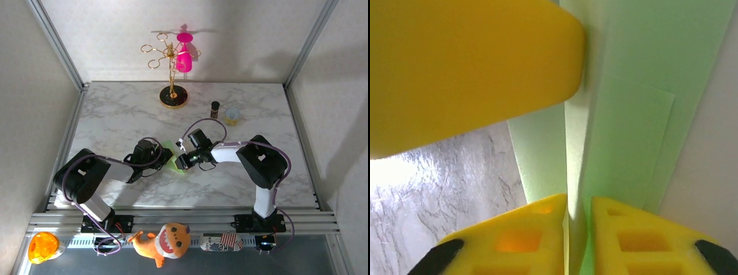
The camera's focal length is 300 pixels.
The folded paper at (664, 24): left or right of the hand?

right

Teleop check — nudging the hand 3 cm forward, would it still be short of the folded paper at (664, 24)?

nope

